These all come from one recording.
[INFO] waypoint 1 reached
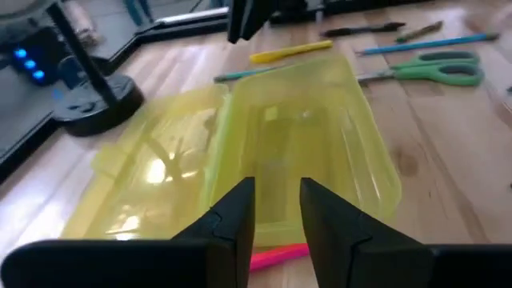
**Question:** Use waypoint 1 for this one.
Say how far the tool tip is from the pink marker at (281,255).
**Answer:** ~10.7 cm

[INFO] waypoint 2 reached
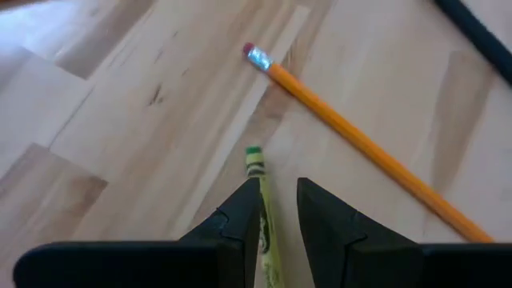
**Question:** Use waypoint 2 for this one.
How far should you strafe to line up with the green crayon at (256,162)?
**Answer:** left: 1.1 cm

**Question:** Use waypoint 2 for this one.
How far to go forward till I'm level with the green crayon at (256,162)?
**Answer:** ~2.7 cm

